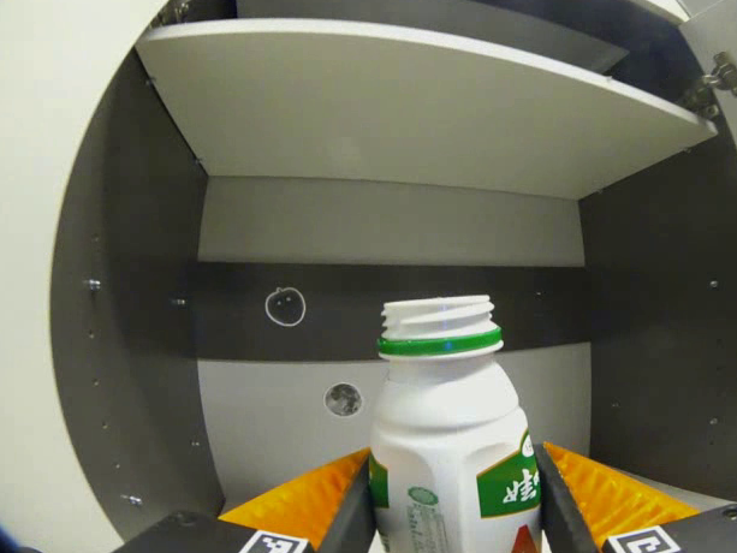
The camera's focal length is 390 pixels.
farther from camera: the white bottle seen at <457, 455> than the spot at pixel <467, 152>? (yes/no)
no
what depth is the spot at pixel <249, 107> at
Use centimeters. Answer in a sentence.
The distance between the lens and the spot at pixel <249, 107> is 26.8 cm.
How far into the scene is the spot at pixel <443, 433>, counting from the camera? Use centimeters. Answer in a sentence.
The z-distance from the camera to the spot at pixel <443, 433> is 9.7 cm.
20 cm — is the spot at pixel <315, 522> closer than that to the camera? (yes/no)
yes
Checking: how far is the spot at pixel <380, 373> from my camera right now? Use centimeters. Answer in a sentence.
Relative to the camera, the spot at pixel <380, 373> sits at a depth of 38.9 cm.
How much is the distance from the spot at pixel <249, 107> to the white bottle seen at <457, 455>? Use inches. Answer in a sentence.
distance from the spot at pixel <249, 107> to the white bottle seen at <457, 455> is roughly 11.6 in
